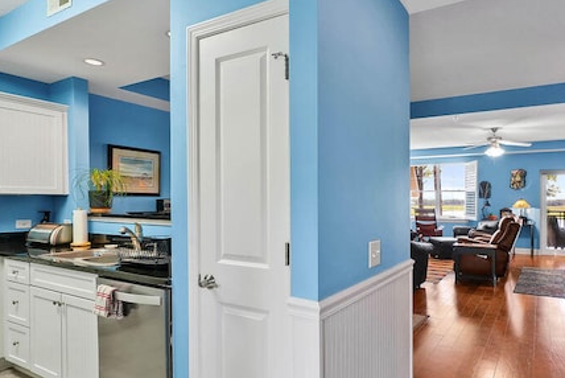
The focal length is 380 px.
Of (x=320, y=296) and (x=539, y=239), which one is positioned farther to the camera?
(x=539, y=239)

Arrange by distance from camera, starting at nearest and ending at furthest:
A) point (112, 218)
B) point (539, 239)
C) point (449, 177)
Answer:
point (112, 218)
point (539, 239)
point (449, 177)

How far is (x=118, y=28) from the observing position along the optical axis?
2732 mm

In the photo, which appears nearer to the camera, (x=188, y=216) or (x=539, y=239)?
(x=188, y=216)

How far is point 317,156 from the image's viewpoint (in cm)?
141

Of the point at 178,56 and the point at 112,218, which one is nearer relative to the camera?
the point at 178,56

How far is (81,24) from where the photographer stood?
2.71 m

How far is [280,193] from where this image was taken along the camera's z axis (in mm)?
1548

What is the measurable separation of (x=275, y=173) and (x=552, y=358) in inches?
118

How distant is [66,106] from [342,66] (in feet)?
10.7

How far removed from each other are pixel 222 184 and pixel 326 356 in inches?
34.6

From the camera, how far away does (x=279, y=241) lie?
1.54m

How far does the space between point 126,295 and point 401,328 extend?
1.55 meters

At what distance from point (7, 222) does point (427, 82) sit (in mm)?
4454

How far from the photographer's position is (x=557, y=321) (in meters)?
3.72

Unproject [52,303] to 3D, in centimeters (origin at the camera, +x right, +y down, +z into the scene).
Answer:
(-151, 77, 267)

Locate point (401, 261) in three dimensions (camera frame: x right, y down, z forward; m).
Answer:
(0.72, 0.43, 2.15)

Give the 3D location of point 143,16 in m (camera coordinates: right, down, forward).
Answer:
(-0.86, -1.08, 2.56)

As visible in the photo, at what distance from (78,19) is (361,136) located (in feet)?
6.79

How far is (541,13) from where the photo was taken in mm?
2548

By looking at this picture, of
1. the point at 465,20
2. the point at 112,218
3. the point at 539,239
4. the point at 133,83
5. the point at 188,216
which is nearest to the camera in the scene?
the point at 188,216

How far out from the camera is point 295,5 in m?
1.49

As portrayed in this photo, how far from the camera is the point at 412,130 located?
21.0 feet
